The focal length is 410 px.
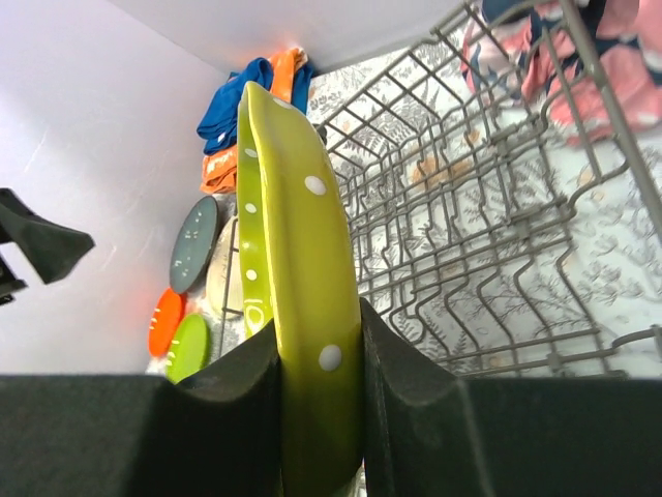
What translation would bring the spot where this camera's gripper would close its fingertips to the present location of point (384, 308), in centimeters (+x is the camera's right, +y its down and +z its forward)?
(5.6, 3.8, 27.5)

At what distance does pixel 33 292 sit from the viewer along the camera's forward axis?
2.531 feet

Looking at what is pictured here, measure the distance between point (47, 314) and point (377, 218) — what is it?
2.330 ft

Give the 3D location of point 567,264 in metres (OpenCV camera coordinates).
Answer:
(0.177, 0.009, 0.302)

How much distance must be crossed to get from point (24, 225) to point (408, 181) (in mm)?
378

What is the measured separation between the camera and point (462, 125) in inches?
16.44

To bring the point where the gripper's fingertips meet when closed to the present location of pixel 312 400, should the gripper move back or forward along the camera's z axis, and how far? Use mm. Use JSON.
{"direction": "back", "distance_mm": 53}

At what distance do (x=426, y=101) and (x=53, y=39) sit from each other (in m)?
0.694

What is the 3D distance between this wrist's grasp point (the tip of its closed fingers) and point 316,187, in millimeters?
50

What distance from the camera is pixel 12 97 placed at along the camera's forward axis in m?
0.706

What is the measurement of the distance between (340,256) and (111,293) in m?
0.882

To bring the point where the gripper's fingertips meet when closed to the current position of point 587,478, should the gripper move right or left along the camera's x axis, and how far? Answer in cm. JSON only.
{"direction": "right", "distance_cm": 2.0}

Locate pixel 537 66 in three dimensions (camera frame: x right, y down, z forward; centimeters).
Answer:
(17.7, -16.0, 34.6)

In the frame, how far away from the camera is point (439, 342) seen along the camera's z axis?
347 millimetres

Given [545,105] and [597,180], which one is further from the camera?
[545,105]

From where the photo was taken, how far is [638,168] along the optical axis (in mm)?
213

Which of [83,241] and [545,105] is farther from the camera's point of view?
[83,241]

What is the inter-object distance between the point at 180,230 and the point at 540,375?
0.809 meters

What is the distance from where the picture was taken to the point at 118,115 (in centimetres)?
80.5

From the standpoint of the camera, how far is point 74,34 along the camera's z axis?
741 mm

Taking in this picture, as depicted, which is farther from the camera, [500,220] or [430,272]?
[430,272]

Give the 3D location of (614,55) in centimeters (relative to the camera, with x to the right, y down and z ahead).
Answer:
(19.6, -13.6, 27.8)

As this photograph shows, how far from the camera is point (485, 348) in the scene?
0.329 metres

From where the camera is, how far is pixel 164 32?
80.4cm

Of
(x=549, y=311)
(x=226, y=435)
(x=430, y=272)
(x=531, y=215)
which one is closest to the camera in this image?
(x=226, y=435)

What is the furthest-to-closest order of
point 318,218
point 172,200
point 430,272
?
point 172,200
point 430,272
point 318,218

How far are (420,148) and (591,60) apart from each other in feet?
0.707
